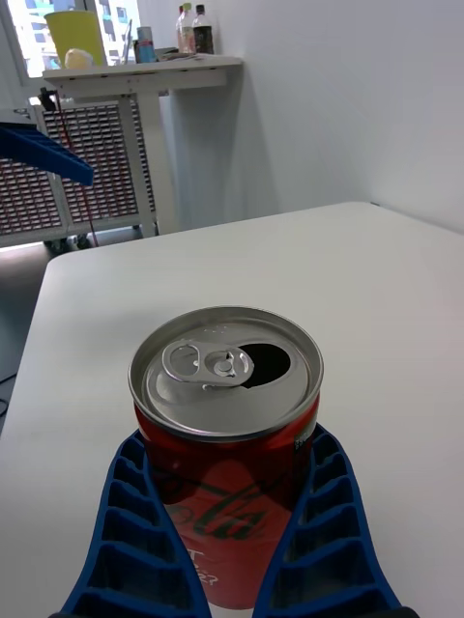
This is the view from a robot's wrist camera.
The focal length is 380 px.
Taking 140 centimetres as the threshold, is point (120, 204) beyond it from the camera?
Yes.

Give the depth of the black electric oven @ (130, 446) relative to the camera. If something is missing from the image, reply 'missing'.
missing

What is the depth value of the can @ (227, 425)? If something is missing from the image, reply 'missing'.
About 9.7 centimetres.

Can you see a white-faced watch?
No.

